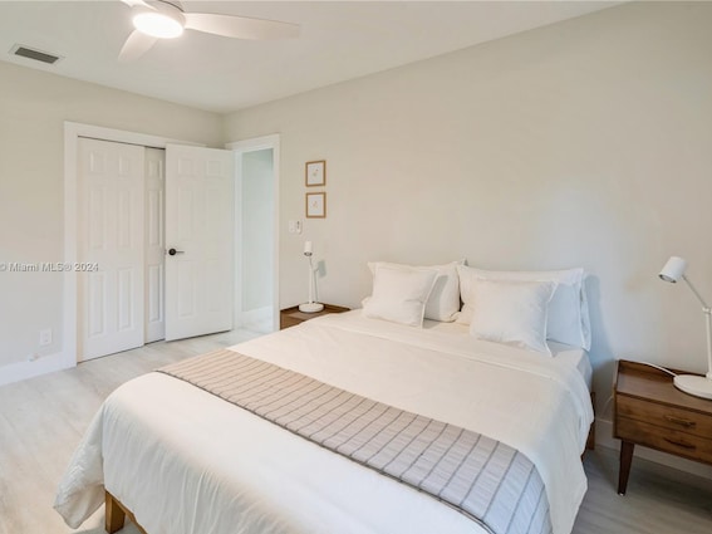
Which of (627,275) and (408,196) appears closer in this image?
(627,275)

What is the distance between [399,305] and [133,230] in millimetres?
2715

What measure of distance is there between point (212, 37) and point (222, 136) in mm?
1994

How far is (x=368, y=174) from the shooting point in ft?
10.5

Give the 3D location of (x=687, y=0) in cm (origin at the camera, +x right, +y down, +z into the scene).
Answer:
(166, -134, 203)

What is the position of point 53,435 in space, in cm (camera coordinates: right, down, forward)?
(-179, 99, 221)

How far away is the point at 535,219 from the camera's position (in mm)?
2472

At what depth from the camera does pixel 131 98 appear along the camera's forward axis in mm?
3545

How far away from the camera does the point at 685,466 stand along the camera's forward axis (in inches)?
82.7

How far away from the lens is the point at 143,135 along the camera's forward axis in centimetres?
363

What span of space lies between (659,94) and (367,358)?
2054 millimetres

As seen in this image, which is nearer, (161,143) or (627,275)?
(627,275)

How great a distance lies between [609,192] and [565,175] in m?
0.25

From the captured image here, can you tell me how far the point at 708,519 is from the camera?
176 cm

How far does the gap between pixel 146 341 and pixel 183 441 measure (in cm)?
312

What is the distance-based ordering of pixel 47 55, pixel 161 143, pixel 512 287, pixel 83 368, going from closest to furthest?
pixel 512 287
pixel 47 55
pixel 83 368
pixel 161 143

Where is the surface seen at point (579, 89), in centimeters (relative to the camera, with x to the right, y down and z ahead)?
(129, -103, 231)

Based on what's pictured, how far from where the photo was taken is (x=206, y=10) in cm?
217

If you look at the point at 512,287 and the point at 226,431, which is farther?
the point at 512,287

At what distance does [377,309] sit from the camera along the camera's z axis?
8.54 ft

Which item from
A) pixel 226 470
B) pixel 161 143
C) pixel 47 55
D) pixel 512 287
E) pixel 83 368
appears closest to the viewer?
pixel 226 470

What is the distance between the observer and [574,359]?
1961 mm

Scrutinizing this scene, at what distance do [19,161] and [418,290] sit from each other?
125 inches
